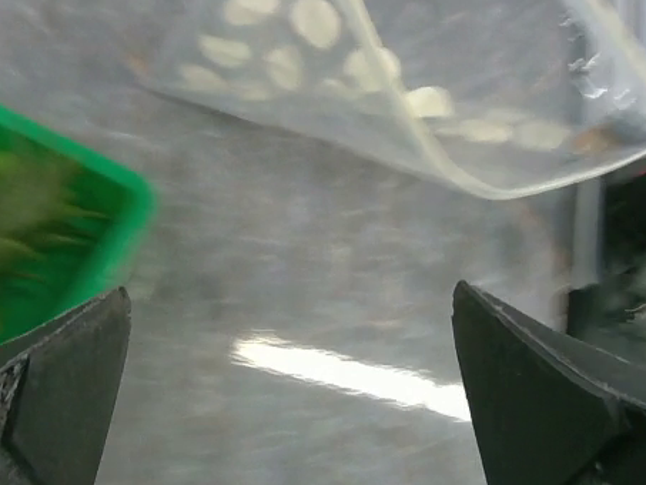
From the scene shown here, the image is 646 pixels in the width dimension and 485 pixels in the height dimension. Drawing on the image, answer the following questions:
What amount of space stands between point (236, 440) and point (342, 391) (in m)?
0.078

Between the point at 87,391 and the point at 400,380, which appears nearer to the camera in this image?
the point at 87,391

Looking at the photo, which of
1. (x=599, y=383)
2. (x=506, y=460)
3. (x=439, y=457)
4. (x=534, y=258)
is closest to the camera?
(x=599, y=383)

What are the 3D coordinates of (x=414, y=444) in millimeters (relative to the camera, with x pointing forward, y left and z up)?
(382, -61, -136)

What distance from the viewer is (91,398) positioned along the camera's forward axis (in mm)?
120

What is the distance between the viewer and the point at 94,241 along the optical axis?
34.9 cm

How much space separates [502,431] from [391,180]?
33.9cm

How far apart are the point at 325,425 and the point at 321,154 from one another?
0.200 metres

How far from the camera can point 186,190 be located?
398mm

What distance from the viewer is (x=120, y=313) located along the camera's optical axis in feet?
0.459

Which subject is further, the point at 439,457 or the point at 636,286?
the point at 636,286

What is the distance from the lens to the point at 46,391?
0.323 feet

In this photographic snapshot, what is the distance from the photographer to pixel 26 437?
3.60 inches

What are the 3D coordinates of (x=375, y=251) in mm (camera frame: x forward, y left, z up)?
(420, -39, -7)

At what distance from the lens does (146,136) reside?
0.403m

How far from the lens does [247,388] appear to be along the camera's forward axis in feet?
1.201

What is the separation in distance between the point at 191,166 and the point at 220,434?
0.187 m

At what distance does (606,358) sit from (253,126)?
0.363 metres

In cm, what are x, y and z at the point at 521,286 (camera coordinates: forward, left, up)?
(44.2, -15.4, -3.4)

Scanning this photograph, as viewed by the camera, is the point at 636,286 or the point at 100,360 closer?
the point at 100,360

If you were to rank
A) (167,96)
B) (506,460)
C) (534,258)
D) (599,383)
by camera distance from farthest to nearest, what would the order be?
(534,258), (167,96), (506,460), (599,383)

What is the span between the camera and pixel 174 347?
363 millimetres

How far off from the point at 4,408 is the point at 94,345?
3.7 cm
